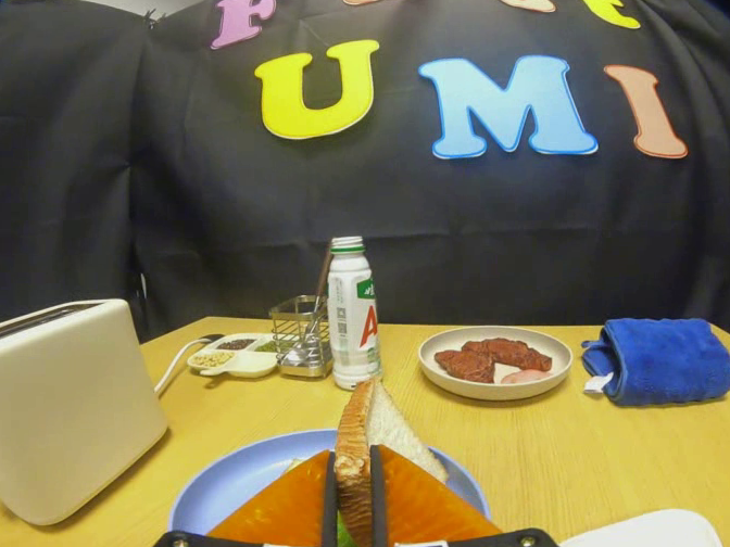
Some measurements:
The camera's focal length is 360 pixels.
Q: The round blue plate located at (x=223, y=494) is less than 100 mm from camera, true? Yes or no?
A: No
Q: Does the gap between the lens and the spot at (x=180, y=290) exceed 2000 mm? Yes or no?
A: No
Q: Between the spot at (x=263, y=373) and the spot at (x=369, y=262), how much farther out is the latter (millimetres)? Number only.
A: 280
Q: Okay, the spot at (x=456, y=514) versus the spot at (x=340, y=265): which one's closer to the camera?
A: spot at (x=456, y=514)
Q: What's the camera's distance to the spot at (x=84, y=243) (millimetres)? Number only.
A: 748
